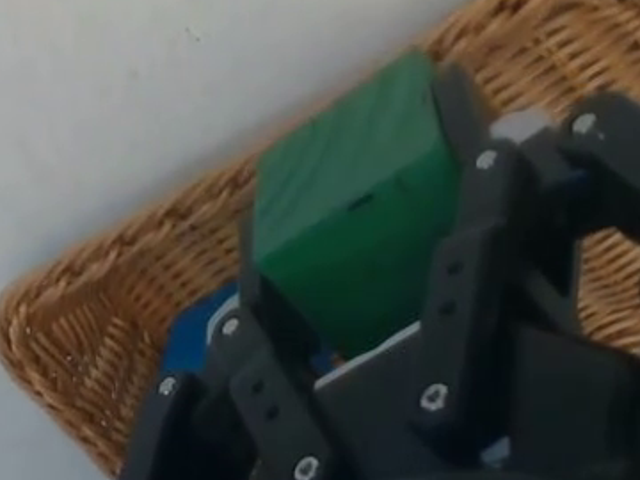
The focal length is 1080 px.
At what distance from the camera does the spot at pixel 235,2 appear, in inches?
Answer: ~15.7 inches
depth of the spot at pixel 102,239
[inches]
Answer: ~15.1 inches
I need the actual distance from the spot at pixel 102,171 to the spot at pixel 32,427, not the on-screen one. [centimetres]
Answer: ~15.4 centimetres
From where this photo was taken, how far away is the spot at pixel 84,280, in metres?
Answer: ~0.390 metres
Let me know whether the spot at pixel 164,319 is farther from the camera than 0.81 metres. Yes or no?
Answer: No
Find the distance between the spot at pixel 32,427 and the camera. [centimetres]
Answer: ~51.8 centimetres
